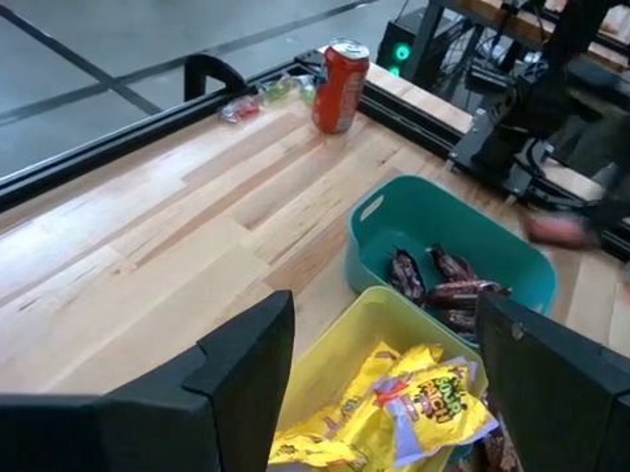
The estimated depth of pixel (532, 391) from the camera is 7.7 cm.
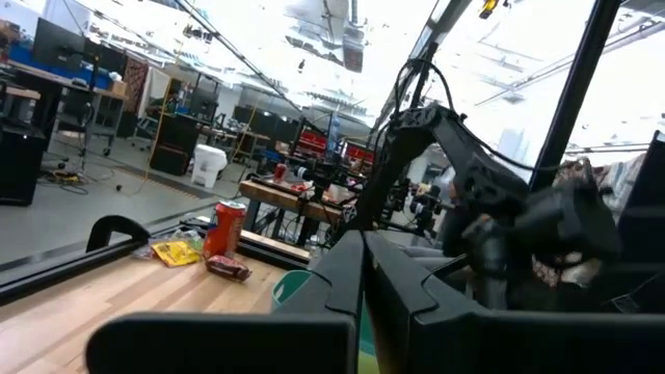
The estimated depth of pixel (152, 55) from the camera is 511.8 cm.
